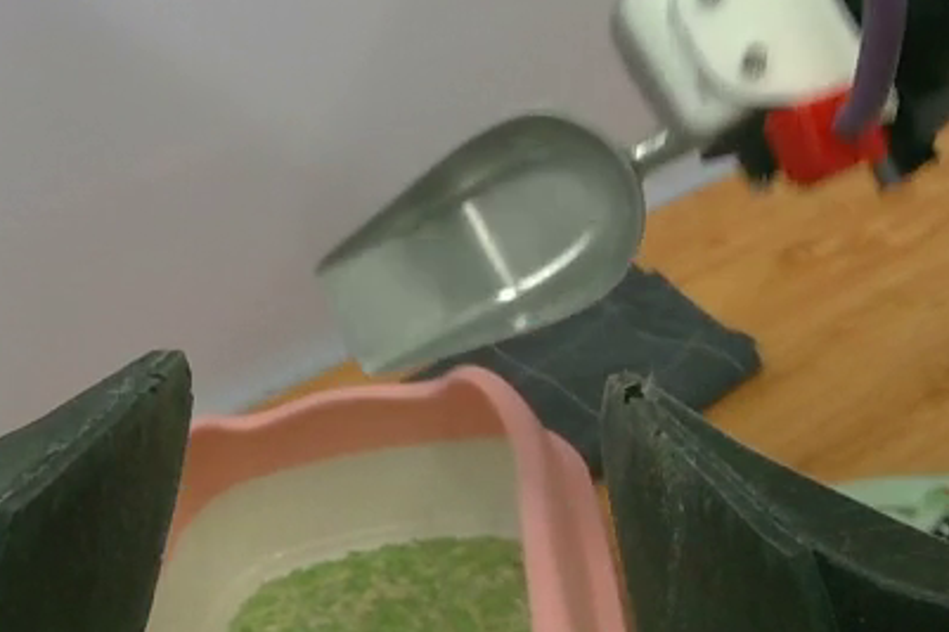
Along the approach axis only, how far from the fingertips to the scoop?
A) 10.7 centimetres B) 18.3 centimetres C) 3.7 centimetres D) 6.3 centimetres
B

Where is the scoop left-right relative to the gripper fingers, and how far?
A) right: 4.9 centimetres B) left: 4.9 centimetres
A

